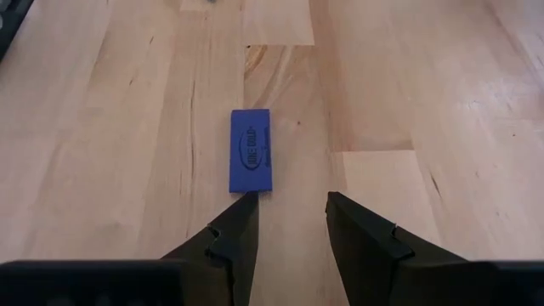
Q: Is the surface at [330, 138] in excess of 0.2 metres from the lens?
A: No
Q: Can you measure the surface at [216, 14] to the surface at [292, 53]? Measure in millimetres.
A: Roughly 64 millimetres
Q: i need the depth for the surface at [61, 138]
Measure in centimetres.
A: Roughly 14.7 centimetres
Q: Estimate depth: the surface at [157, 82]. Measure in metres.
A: Roughly 0.165 metres
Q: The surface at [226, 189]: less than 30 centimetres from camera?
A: Yes
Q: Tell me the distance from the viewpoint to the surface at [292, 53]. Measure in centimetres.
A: Roughly 17.9 centimetres
